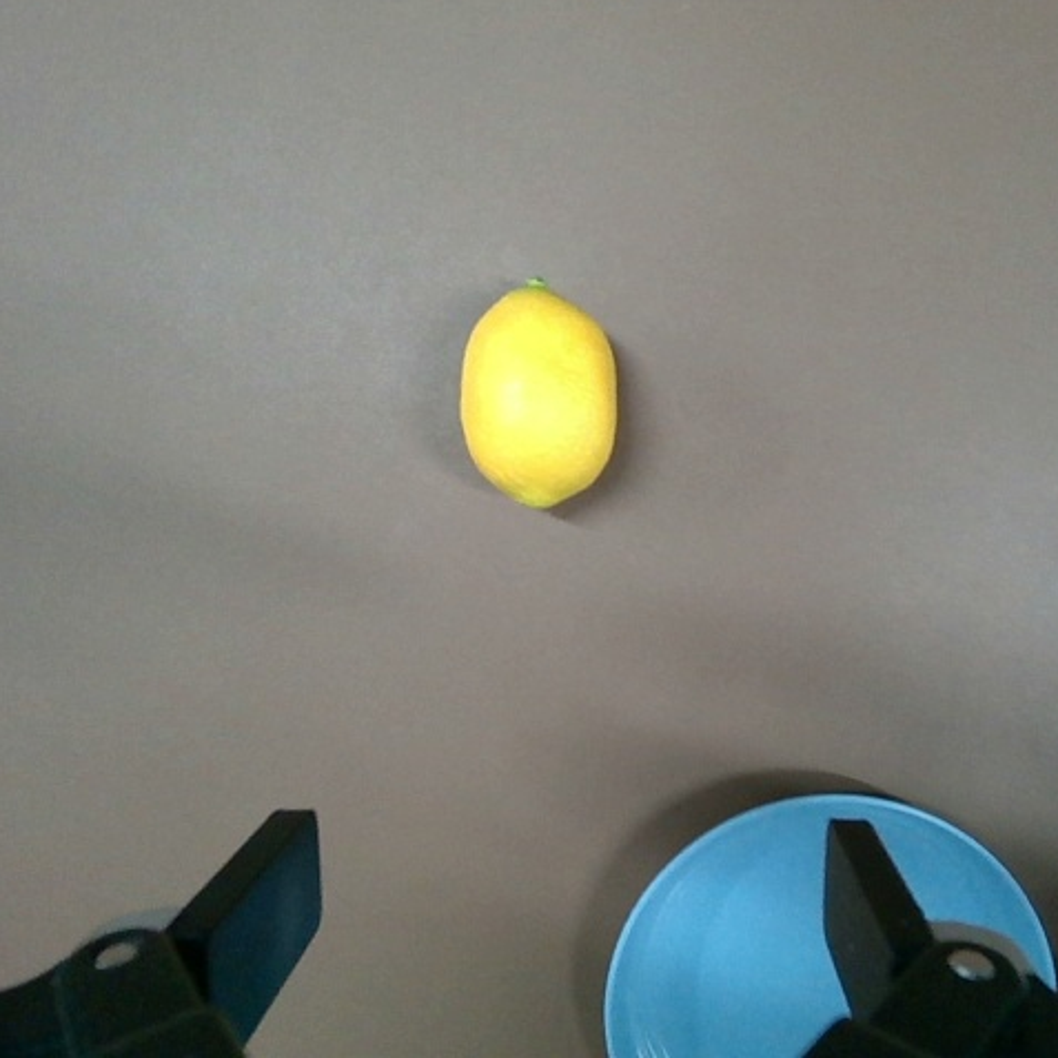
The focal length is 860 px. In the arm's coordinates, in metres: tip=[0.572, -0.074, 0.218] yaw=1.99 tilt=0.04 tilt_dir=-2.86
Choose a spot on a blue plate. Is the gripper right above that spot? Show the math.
Blue plate: pixel (721, 968)
Where the gripper would land: (603, 651)
Offset right in the image ≈ 0.053 m
Offset up in the image ≈ -0.147 m
Image right, in the arm's axes = (cos(yaw), sin(yaw)) = (cos(1.99), sin(1.99)) = (-0.407, 0.913)
Image up, in the arm's axes = (-sin(yaw), cos(yaw)) = (-0.913, -0.407)
Move = offset right × image right + offset up × image up = 0.053 × (-0.407, 0.913) + (-0.147) × (-0.913, -0.407) = (0.113, 0.108) m
Target = tip + move = (0.572, -0.074) + (0.113, 0.108) = (0.685, 0.034) m
Distance to move = √(0.113² + 0.108²) = 0.156 m
Lined up (within 0.02 m)? 0.156 ≥ 0.02, so no
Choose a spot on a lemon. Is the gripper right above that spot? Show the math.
Lemon: pixel (540, 364)
Where the gripper would land: (603, 651)
Offset right in the image ≈ -0.019 m
Offset up in the image ≈ 0.118 m
Image right, in the arm's axes = (cos(yaw), sin(yaw)) = (cos(1.99), sin(1.99)) = (-0.407, 0.913)
Image up, in the arm's axes = (-sin(yaw), cos(yaw)) = (-0.913, -0.407)
Move = offset right × image right + offset up × image up = -0.019 × (-0.407, 0.913) + 0.118 × (-0.913, -0.407) = (-0.100, -0.065) m
Target = tip + move = (0.572, -0.074) + (-0.100, -0.065) = (0.472, -0.139) m
Distance to move = √((-0.100)² + (-0.065)²) = 0.119 m
Lined up (within 0.02 m)? 0.119 ≥ 0.02, so no
